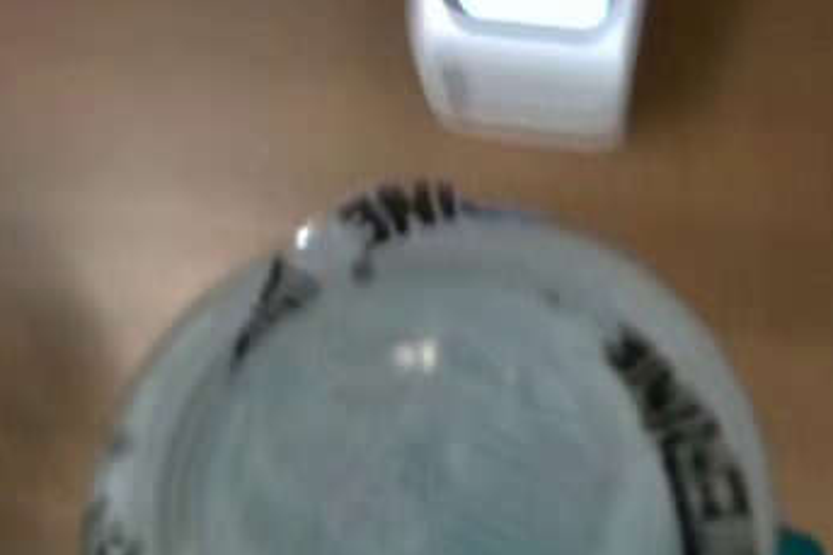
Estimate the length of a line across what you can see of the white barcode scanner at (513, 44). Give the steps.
Physical span: about 9.2 cm
Edge pixels: (412, 44), (638, 44)
Span in the image = 638 - 412 = 226 px
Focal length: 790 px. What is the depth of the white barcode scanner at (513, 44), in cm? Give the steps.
Depth = focal length * physical span / span in the image = 790 * 9.2 / 226 = 32.2 cm
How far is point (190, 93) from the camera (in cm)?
40.6
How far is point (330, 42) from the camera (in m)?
0.395
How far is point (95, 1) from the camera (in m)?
0.419
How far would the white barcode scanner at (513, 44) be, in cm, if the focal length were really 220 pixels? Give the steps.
Depth = focal length * physical span / span in the image = 220 * 9.2 / 226 = 9.0 cm
